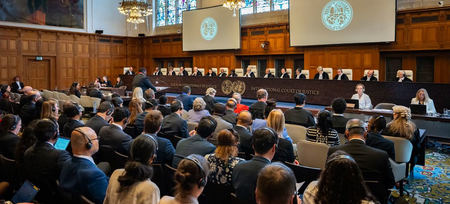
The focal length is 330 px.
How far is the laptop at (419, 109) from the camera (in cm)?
604.7
